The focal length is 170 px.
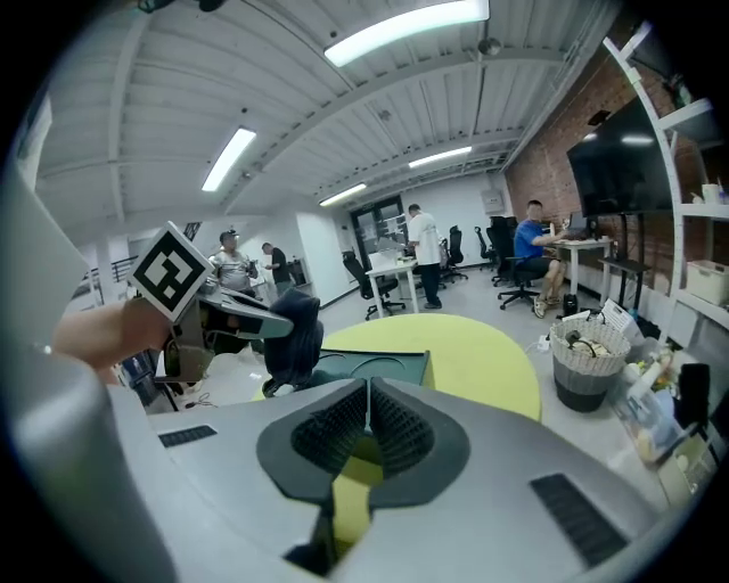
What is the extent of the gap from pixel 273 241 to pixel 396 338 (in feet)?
15.806

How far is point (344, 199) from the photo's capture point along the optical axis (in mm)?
4796

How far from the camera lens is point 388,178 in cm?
411.2

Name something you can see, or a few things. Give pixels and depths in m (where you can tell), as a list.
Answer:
- basket (583, 361)
- box (377, 366): 0.256 m
- cloth (294, 335): 0.224 m

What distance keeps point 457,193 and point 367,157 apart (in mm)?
2944

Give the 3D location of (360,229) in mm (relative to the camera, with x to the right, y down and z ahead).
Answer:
(-302, -2222, 5669)

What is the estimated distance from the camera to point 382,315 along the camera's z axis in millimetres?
2400

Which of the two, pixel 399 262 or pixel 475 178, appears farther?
pixel 475 178

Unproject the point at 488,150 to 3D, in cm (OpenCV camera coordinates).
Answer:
(283.0, -343.7, 292.2)

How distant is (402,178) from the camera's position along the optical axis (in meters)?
3.999

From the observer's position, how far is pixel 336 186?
391.2 cm

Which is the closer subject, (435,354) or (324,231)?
(435,354)

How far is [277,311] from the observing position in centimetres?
21.8

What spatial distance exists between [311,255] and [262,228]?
177.9cm

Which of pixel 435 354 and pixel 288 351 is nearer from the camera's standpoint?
pixel 288 351

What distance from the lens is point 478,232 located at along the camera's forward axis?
4.067 m

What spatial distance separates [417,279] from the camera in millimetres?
4042

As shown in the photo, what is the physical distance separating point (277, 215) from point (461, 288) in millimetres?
4714
